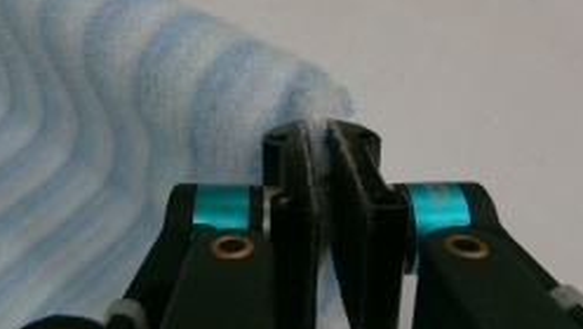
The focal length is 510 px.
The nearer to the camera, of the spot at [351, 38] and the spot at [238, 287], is the spot at [238, 287].
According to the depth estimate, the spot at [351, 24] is 226 millimeters from the camera.
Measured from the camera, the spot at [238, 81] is 107 millimeters away.
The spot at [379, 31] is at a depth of 224 millimeters.
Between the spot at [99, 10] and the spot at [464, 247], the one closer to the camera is the spot at [464, 247].
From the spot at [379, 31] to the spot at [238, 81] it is 133 millimeters.
